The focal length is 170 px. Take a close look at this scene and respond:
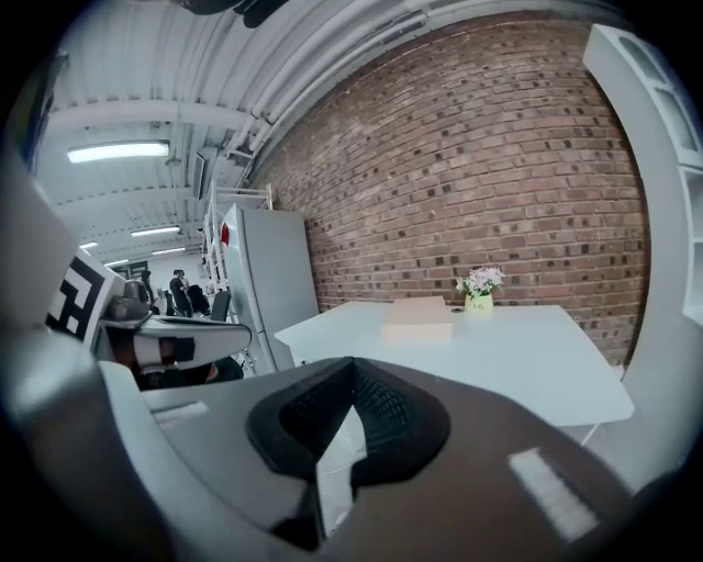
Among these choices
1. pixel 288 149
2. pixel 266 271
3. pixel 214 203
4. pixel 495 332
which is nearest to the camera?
pixel 495 332

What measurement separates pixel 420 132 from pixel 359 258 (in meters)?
0.828

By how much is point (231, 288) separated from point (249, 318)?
382 millimetres

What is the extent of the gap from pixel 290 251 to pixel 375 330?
0.861 meters

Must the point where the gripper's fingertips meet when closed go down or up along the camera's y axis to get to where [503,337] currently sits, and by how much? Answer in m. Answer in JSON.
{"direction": "down", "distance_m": 0.138}

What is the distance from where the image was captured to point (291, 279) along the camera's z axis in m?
1.173

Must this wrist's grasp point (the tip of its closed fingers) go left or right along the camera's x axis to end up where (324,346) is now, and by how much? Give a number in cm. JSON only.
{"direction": "left", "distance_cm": 10.3}

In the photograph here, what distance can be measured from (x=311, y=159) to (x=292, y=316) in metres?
1.291

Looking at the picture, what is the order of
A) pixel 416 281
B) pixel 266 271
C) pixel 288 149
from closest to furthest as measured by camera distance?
pixel 416 281 < pixel 266 271 < pixel 288 149

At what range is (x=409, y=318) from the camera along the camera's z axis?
1.904ft

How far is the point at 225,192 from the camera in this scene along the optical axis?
1342 millimetres

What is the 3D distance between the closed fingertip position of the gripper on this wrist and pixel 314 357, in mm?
494

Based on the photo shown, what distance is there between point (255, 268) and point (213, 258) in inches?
62.13

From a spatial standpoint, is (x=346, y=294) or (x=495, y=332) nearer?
(x=495, y=332)

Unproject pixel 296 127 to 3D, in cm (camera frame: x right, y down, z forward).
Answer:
(-57.7, -149.4, 127.5)

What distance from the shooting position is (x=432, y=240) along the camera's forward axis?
78.1 centimetres

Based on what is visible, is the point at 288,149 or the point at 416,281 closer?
the point at 416,281

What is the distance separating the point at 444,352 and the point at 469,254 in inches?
19.72

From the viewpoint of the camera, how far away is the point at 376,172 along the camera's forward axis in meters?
0.891

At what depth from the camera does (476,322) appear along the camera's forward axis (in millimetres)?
535

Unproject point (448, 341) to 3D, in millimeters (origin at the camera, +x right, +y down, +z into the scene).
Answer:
(305, 210, 468)

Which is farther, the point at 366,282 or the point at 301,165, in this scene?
the point at 301,165

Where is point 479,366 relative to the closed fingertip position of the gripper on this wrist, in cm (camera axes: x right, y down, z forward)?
(32.3, 17.2, 22.0)

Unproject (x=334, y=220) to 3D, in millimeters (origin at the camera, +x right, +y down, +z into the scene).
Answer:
(-139, -414, 1167)

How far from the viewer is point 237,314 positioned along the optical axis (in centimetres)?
116.6

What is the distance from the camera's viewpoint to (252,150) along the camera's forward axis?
4.838 feet

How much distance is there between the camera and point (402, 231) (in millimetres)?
870
